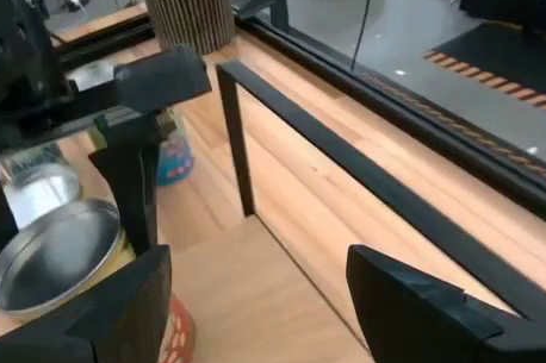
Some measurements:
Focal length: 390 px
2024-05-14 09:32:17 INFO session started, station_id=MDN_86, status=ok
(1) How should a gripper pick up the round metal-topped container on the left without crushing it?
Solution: Grip its sides gently and evenly.
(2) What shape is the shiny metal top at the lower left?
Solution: Round
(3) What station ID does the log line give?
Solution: MDN_86
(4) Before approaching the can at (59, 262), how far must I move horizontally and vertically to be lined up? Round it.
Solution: left by 4 in / down by 2 in
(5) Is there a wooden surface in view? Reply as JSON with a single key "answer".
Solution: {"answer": "yes"}
